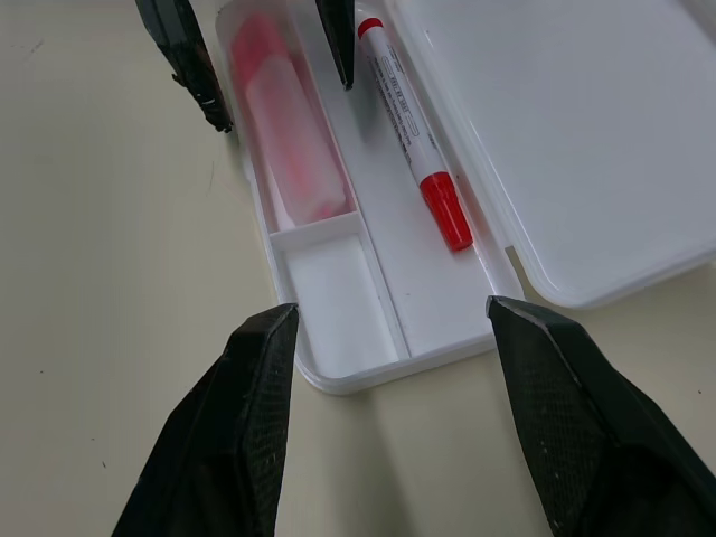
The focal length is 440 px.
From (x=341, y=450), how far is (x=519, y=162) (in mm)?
128

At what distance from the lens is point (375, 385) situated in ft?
0.523

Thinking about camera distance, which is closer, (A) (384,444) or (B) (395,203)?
(A) (384,444)

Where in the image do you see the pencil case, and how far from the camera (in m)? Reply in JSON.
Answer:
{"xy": [369, 337], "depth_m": 0.167}

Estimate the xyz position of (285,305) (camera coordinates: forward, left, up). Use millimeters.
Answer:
(108, 16, -9)

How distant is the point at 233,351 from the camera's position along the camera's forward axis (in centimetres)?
7.6

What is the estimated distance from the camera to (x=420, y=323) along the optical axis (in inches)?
6.64

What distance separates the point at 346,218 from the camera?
0.177 metres

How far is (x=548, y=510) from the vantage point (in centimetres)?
7.5

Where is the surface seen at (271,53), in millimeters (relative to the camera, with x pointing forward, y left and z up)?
(201, 37, 99)

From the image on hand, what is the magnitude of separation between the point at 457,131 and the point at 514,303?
114mm

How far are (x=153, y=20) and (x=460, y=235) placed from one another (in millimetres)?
136

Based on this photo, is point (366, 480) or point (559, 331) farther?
point (366, 480)

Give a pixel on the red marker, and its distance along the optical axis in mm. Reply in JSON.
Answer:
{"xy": [413, 134], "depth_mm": 190}

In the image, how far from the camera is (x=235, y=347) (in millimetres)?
77

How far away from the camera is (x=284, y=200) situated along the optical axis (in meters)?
0.184

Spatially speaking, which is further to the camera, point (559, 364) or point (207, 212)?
point (207, 212)

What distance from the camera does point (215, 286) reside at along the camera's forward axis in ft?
0.577
